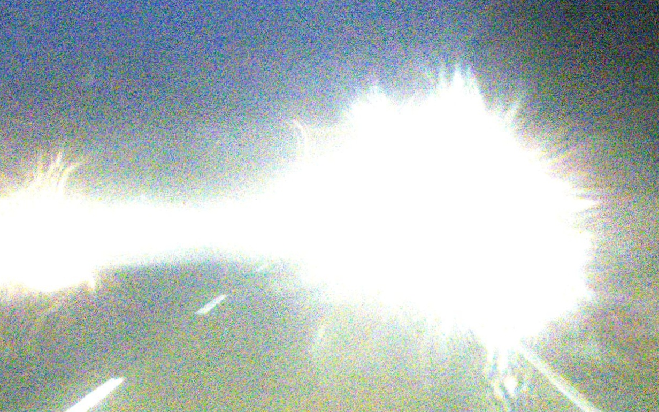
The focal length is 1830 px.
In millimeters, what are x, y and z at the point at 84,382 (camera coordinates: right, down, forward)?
(-1942, 1391, 14569)

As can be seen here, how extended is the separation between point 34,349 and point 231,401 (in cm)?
500

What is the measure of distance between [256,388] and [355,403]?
4.58 ft

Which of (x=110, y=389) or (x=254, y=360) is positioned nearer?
(x=110, y=389)

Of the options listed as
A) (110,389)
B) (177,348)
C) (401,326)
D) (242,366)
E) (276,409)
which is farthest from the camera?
(401,326)

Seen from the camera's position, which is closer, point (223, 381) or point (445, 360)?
point (223, 381)

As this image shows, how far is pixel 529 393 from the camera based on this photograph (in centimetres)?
1392

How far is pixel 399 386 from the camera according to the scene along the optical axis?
14.3m

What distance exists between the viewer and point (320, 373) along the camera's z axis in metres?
15.4

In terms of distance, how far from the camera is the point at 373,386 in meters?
14.1

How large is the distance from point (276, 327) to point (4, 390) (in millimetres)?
6914

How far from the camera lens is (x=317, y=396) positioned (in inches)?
534

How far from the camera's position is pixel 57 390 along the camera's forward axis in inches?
547

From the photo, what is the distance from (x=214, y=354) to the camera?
17.2 meters

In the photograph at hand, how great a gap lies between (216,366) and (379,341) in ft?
10.5

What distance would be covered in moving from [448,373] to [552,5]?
3742 cm

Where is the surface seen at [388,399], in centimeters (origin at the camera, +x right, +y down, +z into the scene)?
(44, 142, 1350)

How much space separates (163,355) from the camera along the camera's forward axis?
56.0 ft

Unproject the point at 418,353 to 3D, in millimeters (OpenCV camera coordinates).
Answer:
(820, 1347, 16803)

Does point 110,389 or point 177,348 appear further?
point 177,348

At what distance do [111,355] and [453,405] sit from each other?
17.0 ft

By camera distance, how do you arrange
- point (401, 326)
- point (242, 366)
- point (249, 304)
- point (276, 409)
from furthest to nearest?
point (249, 304)
point (401, 326)
point (242, 366)
point (276, 409)

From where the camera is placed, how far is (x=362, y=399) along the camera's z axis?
44.3 ft
